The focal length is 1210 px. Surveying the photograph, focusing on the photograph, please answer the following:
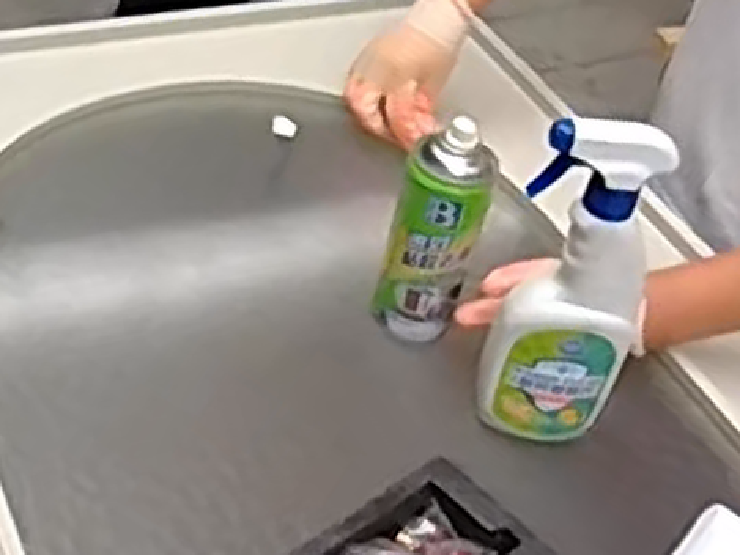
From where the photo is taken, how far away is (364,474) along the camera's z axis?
0.832 meters

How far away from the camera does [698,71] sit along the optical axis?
1.109m

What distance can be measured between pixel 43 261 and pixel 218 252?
0.460 ft

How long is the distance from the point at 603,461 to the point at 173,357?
322 millimetres

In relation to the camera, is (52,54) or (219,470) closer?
(219,470)

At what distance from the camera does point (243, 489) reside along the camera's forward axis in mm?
810

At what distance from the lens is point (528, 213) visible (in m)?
1.135

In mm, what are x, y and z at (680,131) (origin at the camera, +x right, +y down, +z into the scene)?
(284, -134, 1137)

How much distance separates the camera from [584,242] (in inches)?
31.52

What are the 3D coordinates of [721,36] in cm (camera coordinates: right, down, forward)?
(30.2, -20.8, 107.3)

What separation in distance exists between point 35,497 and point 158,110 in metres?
0.439

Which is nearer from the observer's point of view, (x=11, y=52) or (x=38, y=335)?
(x=38, y=335)

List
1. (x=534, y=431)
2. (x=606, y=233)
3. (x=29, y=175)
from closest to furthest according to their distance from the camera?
(x=606, y=233)
(x=534, y=431)
(x=29, y=175)

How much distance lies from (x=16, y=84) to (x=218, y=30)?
0.210 meters

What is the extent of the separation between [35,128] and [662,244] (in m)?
0.551

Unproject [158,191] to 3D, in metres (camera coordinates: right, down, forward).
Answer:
(-0.193, -0.079, 1.097)

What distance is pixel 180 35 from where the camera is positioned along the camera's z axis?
3.861ft

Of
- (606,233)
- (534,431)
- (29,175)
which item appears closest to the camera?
(606,233)

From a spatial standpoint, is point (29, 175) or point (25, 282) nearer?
point (25, 282)

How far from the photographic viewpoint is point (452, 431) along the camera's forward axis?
2.889ft

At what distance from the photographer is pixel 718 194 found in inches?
44.21

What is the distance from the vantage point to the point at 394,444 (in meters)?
0.858

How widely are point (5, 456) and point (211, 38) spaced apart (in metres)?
0.523
